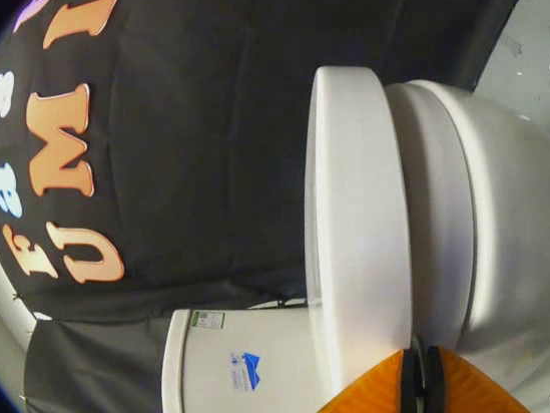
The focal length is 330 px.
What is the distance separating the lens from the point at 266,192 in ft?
3.782

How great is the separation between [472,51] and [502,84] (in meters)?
0.225

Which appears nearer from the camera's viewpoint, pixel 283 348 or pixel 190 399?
pixel 190 399

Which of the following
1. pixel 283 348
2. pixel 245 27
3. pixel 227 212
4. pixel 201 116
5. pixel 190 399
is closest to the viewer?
pixel 190 399

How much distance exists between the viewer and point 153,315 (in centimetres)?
146.1

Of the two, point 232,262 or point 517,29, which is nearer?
point 517,29

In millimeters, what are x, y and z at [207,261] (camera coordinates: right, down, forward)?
(-299, 249, 1371)

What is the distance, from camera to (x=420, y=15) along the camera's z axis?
2.409ft

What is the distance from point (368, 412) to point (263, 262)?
1341mm

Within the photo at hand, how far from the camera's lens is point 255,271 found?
1434mm

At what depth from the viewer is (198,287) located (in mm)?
1479

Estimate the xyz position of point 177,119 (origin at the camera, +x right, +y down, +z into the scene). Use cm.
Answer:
(-32.2, -29.2, 95.5)

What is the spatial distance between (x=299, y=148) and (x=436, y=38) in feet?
1.892

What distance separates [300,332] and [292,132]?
669 millimetres

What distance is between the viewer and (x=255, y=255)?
1370 mm

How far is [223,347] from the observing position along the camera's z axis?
0.563 metres

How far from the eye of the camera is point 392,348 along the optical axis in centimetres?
11.9

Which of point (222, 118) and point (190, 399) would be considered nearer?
point (190, 399)

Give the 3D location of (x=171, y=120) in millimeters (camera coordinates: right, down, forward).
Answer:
(-343, -290, 955)

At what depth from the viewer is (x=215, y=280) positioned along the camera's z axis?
1.462 meters

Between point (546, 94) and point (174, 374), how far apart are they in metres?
0.980

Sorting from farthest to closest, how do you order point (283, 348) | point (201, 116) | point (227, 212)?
point (227, 212)
point (201, 116)
point (283, 348)

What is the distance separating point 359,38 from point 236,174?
0.606 m
